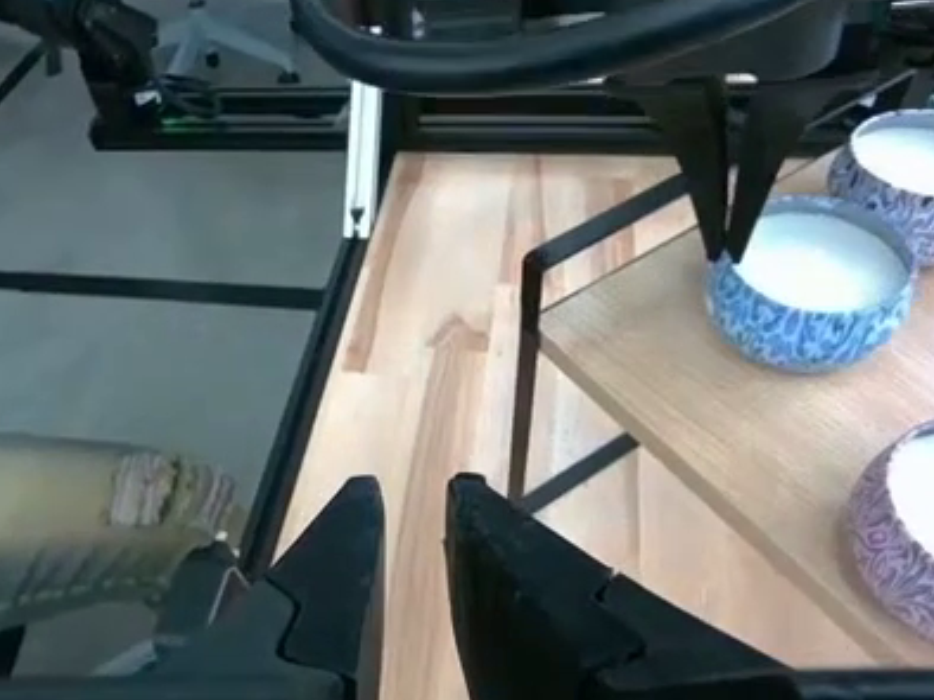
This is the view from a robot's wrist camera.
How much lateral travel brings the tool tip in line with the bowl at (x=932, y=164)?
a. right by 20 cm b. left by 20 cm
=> a.
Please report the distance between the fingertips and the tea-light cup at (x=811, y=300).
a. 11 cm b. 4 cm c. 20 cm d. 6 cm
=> c.
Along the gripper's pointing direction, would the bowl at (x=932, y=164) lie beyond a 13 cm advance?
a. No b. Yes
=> b.
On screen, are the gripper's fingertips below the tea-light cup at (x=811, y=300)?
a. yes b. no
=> a.
